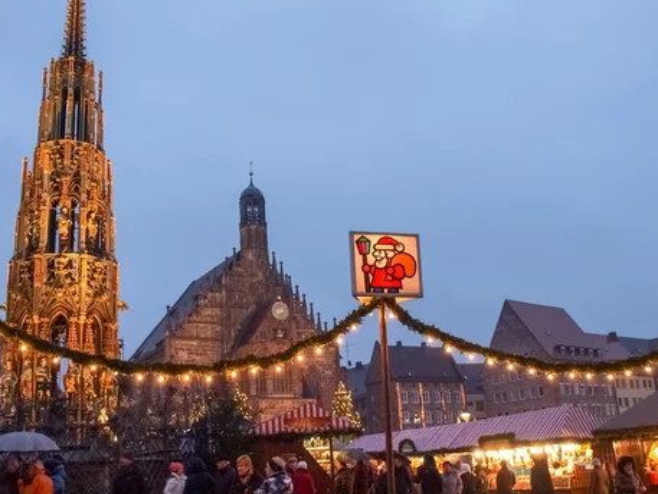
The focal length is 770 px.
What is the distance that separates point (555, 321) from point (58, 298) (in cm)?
5548

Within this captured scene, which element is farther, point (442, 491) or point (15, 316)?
point (15, 316)

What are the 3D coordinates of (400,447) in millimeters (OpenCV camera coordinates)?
(2465, 6878, 26371)

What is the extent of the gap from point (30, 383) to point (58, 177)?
624 centimetres

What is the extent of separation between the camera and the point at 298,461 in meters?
15.6

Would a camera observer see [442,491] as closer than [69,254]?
Yes

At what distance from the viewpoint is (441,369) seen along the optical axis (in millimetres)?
76686

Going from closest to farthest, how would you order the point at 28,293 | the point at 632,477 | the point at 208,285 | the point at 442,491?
the point at 632,477 < the point at 442,491 < the point at 28,293 < the point at 208,285

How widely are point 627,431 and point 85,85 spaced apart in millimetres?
18930

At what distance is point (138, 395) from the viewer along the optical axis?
39.8m

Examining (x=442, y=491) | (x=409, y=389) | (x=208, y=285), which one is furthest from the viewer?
(x=409, y=389)

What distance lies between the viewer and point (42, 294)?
2150 centimetres

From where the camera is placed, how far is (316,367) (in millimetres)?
52109

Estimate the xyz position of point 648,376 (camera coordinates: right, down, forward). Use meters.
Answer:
(27.76, 11.28, 67.80)

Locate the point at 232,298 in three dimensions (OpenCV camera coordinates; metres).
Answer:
(-6.72, 3.61, 53.00)

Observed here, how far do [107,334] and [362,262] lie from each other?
14779 millimetres

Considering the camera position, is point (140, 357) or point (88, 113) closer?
point (88, 113)

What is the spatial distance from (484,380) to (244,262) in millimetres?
28586

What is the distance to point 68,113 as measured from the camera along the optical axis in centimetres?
2422

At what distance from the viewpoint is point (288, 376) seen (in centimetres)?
5105

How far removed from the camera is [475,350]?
12.3m

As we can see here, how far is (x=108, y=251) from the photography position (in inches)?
909

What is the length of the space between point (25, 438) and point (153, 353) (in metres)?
44.5
